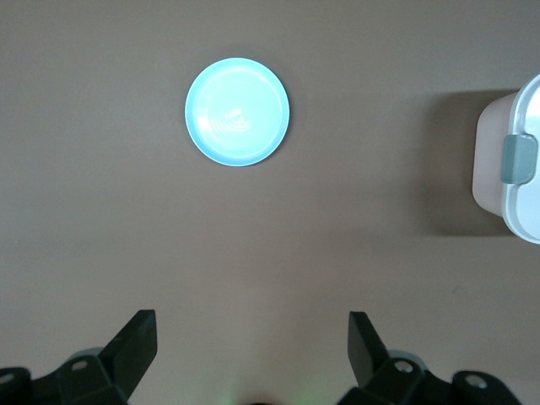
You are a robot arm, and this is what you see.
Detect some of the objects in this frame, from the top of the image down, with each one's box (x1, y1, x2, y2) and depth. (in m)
light blue plate: [185, 58, 289, 166]; 0.584 m
white plastic food container: [472, 75, 540, 244]; 0.438 m

